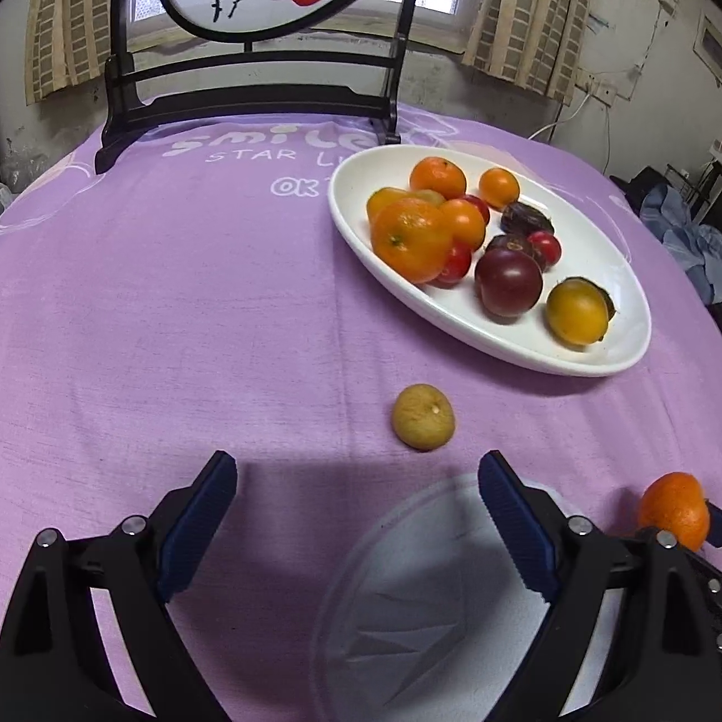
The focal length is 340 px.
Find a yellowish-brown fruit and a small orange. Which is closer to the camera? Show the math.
Yellowish-brown fruit: pixel (421, 412), depth ≈ 13.0 cm
Small orange: pixel (434, 174), depth ≈ 22.6 cm
Depths: 13.0 < 22.6
Closer to the camera: yellowish-brown fruit
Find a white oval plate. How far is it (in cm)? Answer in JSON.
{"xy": [372, 171], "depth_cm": 24.0}
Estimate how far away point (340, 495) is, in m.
0.128
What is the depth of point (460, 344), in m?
0.179
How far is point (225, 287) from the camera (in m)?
0.179
